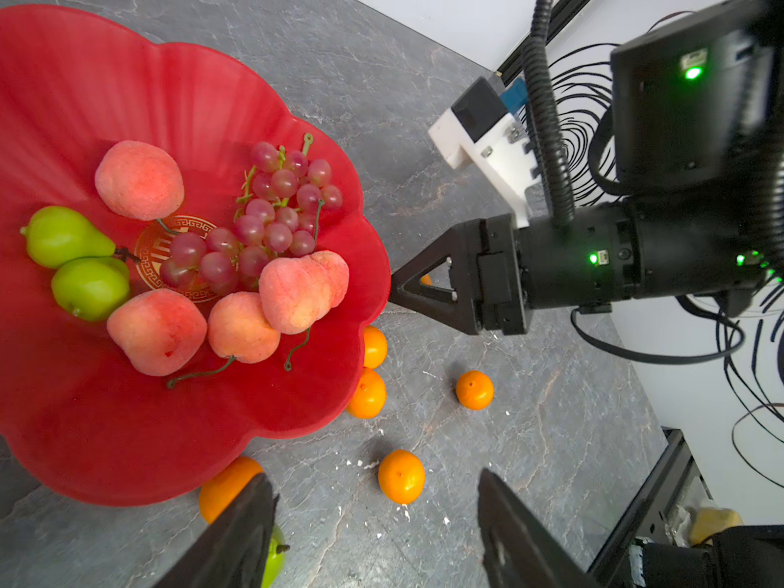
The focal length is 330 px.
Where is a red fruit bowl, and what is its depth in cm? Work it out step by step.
Position in the image: (51, 86)
Edge pixels: (149, 41), (149, 502)
Span in pixels = 502 − 41 = 461 px
True span ≈ 24.2 cm
Distance = focal length × true span / span in pixels = 330 × 24.2 / 461 = 17.3 cm
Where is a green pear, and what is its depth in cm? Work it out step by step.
Position in the image: (64, 237)
Edge pixels: (60, 206), (73, 259)
Span in pixels = √((73 − 60)² + (259 − 206)²) = 55 px
True span ≈ 2.7 cm
Distance = focal length × true span / span in pixels = 330 × 2.7 / 55 = 16.2 cm
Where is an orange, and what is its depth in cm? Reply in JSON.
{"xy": [401, 472], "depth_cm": 22.1}
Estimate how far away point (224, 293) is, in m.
0.20
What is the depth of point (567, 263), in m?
0.19
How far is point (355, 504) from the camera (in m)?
0.23
